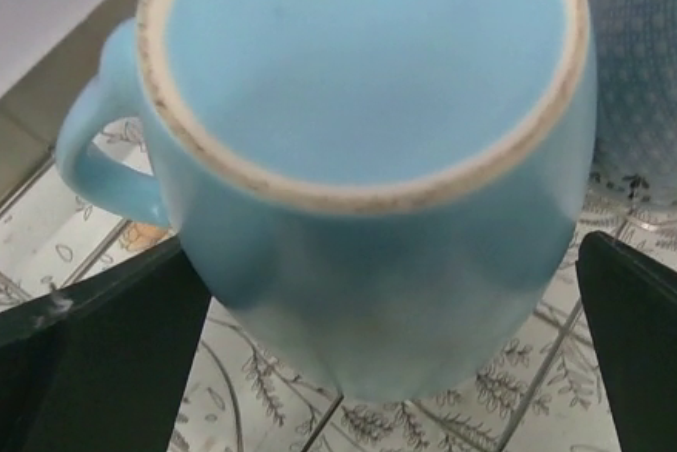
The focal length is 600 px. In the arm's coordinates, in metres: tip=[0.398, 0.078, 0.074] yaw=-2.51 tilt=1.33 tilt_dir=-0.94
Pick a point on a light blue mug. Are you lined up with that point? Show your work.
Light blue mug: pixel (352, 64)
Going straight down, the gripper lands at: (390, 248)
Gap right in the image ≈ -0.003 m
Gap up in the image ≈ -0.001 m
Image right, in the arm's axes = (cos(yaw), sin(yaw)) = (cos(-2.51), sin(-2.51)) = (-0.807, -0.590)
Image up, in the arm's axes = (-sin(yaw), cos(yaw)) = (0.590, -0.807)
Move = gap right · image right + gap up · image up = -0.003 · (-0.807, -0.590) + (-0.001) · (0.590, -0.807) = (0.002, 0.003) m
New position = tip + move = (0.398, 0.078) + (0.002, 0.003) = (0.400, 0.081) m
Length of the move = √(0.002² + 0.003²) = 0.004 m
Lined up (within 0.02 m)? 0.004 < 0.02, so yes
